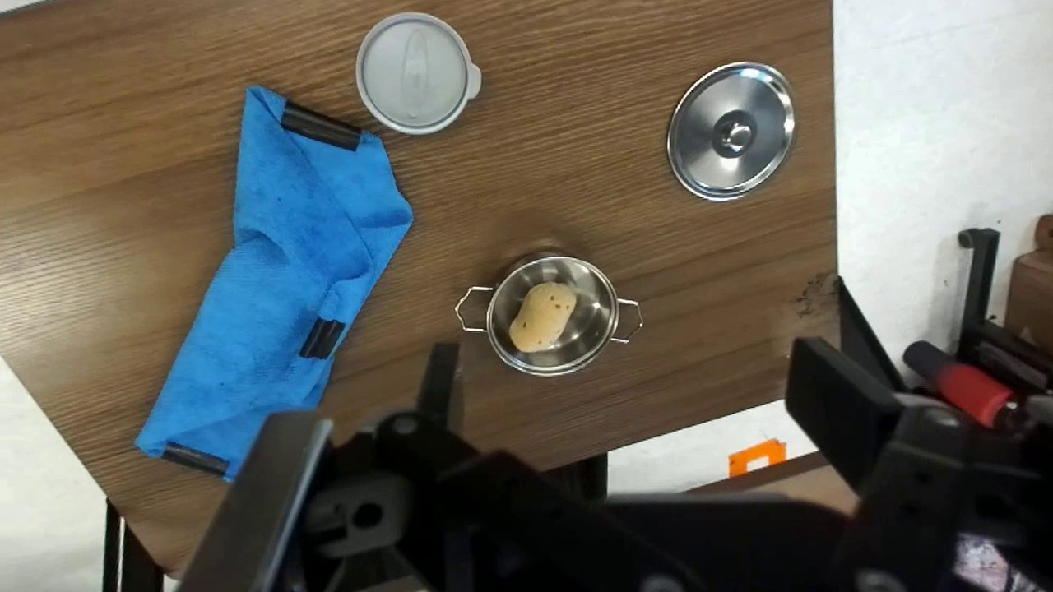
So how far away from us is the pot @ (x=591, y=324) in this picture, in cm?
48.7 cm
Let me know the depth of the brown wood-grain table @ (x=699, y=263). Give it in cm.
48.7 cm
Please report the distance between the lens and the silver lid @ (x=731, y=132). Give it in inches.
17.4 in
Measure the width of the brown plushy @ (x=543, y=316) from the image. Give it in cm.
3.8 cm
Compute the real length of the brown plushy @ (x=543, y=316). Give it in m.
0.063 m
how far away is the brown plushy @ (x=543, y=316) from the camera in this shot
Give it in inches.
18.2 in
